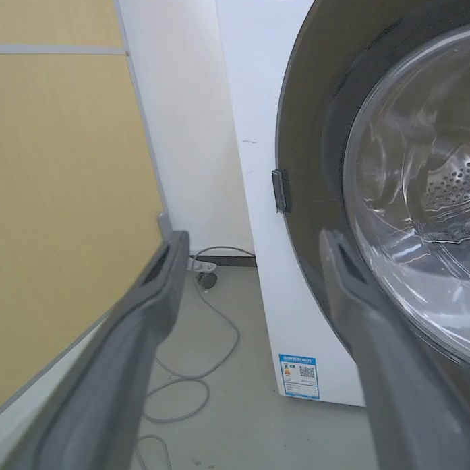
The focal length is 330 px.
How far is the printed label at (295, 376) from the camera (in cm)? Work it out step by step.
True size ≈ 7.0 cm
Opposite edges: (282, 378), (317, 375)
Apparent size = √((317 - 282)² + (378 - 375)²) = 35 px
Distance from the camera = focal length · true size / apparent size = 330 · 7.0 / 35 = 66.0 cm
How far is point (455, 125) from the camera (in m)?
0.425
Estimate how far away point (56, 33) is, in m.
0.766
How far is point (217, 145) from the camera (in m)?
1.073
